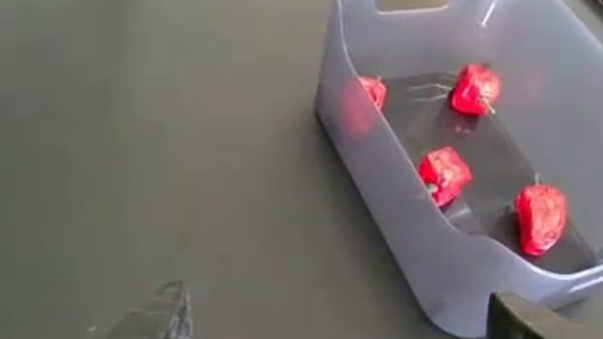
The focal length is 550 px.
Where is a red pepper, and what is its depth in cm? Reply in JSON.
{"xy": [541, 199], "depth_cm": 31.0}
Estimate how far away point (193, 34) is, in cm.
35.9
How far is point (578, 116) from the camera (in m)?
0.327
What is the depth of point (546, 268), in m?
0.315
